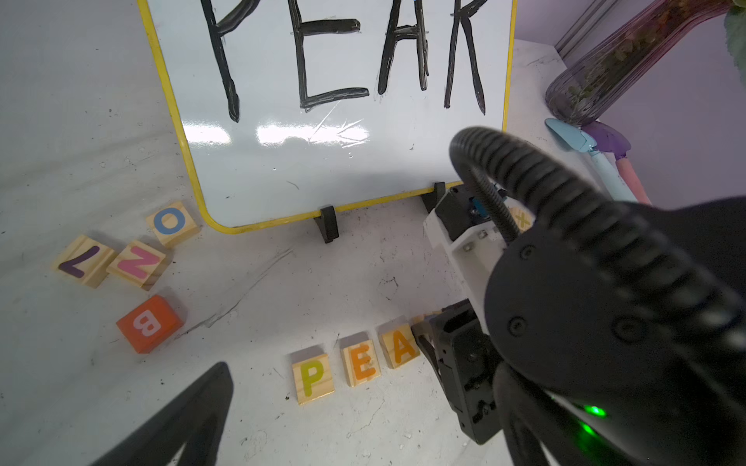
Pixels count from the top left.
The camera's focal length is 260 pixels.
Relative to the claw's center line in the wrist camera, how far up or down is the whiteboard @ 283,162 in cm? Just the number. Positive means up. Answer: +3.2
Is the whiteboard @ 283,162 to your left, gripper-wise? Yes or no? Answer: yes
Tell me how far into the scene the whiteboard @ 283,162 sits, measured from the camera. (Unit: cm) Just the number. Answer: 23.9
